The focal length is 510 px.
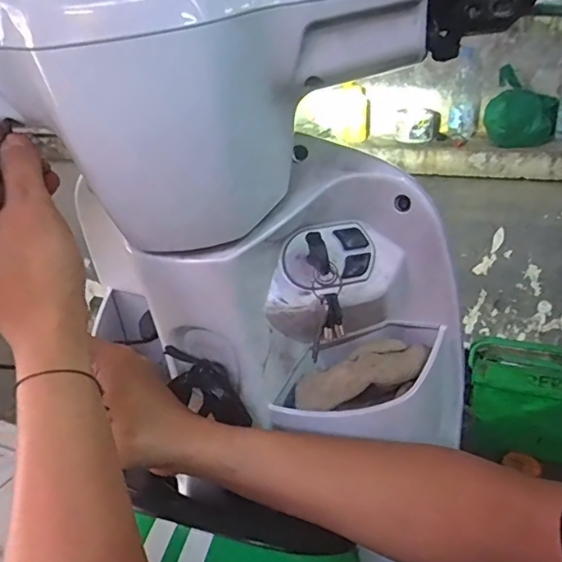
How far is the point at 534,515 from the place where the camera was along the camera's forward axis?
34.6cm

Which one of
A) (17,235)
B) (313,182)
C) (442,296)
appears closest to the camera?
(17,235)

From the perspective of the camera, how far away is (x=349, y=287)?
417 mm

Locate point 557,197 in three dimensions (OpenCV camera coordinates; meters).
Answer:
(0.695, -0.209, 1.274)

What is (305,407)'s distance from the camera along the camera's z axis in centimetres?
44.2

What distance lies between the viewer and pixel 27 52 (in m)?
0.276

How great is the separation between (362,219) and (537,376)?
3.685 feet

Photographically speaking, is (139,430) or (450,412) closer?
(139,430)

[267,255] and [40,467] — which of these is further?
[267,255]

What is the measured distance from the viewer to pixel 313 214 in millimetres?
425

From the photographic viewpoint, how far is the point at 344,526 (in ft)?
1.196

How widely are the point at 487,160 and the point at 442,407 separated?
3.045 feet

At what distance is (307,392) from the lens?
1.461 feet

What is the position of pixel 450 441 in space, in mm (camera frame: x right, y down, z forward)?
(181, 171, 544)

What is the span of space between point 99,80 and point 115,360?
0.191m

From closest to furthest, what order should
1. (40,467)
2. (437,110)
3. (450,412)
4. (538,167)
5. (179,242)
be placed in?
1. (40,467)
2. (179,242)
3. (450,412)
4. (538,167)
5. (437,110)

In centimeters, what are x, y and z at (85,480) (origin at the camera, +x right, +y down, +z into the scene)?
(-10.1, 10.3, 26.6)

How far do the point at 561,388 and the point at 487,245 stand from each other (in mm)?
433

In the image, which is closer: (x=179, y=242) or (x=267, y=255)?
(x=179, y=242)

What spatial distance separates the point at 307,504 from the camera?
363mm

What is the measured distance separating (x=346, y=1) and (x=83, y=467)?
0.916 feet

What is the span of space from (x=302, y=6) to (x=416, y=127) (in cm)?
121.1

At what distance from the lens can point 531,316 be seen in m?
1.439
